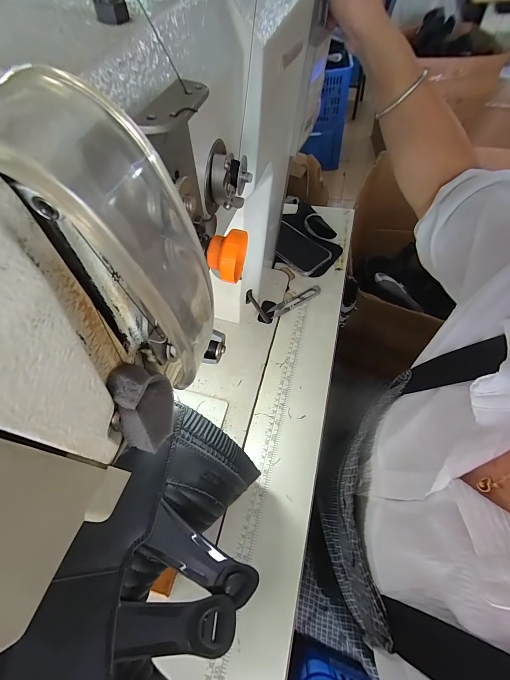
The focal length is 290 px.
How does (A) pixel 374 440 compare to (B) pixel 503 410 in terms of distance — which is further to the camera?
(A) pixel 374 440

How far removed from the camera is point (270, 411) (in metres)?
0.455

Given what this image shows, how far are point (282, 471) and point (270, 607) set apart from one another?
14.5cm

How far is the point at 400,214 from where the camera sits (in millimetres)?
1200

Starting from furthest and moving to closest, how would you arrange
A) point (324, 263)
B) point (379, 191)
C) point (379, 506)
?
point (379, 191)
point (324, 263)
point (379, 506)

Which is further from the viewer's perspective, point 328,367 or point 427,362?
point 328,367

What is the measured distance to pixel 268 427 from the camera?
0.442m

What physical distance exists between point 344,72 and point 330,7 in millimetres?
1960

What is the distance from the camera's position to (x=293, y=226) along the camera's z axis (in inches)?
25.86

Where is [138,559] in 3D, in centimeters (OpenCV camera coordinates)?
(-9.2, 17.2, 22.6)

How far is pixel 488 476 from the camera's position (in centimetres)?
20.6

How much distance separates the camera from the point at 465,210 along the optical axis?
34.0cm

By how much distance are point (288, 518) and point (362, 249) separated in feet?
4.138

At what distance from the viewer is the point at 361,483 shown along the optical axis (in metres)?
0.298

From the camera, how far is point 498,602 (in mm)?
158

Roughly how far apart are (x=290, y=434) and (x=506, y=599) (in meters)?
0.291

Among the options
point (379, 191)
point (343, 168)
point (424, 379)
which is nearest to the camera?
point (424, 379)

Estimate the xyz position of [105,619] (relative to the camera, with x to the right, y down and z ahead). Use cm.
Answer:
(-10.7, 20.0, 20.6)

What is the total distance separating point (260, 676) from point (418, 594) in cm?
22.1

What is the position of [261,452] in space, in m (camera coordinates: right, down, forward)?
(0.009, 0.166, 0.424)

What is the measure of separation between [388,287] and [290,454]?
3.227 ft

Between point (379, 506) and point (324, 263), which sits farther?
point (324, 263)

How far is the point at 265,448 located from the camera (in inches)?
16.78
